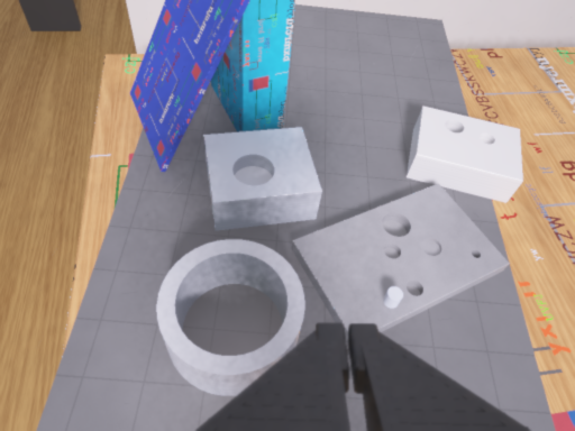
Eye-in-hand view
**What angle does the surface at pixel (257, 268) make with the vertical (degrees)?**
around 0 deg

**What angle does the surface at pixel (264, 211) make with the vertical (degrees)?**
around 0 deg

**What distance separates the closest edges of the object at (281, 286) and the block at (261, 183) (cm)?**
around 4 centimetres

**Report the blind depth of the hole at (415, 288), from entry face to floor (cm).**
around 1 centimetre

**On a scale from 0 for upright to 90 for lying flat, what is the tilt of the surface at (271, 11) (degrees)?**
around 0 deg

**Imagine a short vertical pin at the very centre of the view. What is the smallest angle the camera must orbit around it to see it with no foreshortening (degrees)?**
around 53 deg

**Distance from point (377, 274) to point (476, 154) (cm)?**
around 16 centimetres

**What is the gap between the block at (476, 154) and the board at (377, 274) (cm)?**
around 1 centimetre

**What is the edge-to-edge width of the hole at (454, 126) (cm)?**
around 2 centimetres

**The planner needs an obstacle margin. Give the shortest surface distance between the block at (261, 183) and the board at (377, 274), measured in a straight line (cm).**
around 2 centimetres

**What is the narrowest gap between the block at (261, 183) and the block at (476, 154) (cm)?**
around 10 centimetres

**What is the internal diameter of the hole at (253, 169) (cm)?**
around 4 centimetres

